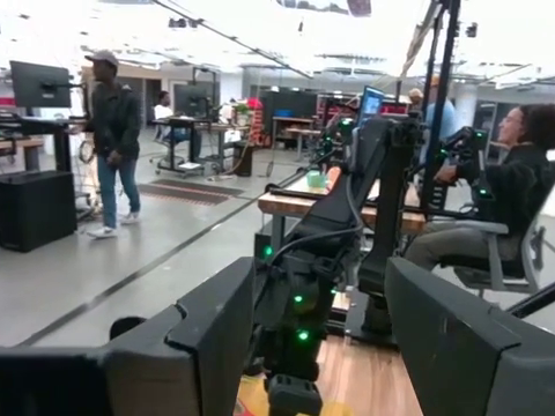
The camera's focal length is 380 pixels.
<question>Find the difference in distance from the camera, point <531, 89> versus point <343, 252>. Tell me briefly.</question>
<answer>4.42m more distance.</answer>
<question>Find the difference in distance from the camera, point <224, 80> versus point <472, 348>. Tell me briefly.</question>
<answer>5.72m more distance.</answer>
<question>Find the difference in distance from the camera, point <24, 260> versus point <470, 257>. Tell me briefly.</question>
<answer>1.15m more distance.</answer>
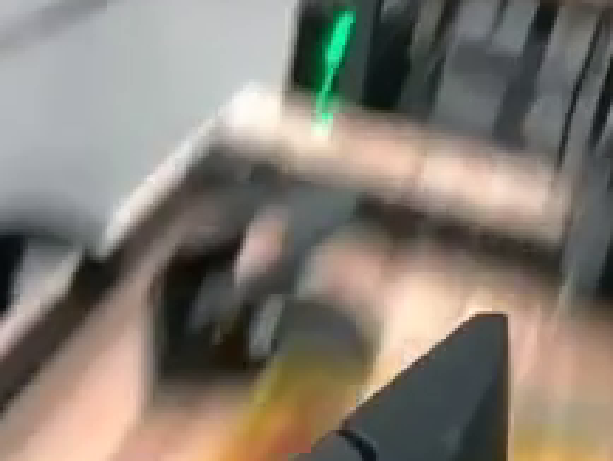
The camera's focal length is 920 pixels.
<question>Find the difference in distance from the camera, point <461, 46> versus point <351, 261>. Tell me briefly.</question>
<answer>2.04m more distance.</answer>
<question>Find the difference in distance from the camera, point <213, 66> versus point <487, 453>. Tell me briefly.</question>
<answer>3.02m more distance.</answer>
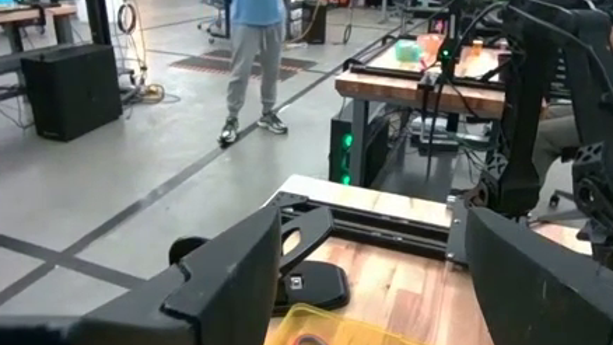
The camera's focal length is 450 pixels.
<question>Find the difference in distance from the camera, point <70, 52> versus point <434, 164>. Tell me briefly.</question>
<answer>0.57m more distance.</answer>
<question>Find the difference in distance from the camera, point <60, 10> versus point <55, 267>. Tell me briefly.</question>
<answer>1.37m more distance.</answer>
